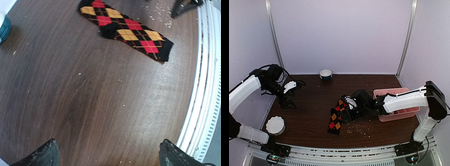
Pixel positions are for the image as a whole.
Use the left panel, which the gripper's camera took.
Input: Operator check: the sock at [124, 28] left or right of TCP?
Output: right
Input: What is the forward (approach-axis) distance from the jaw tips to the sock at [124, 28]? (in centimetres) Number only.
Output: 26.3
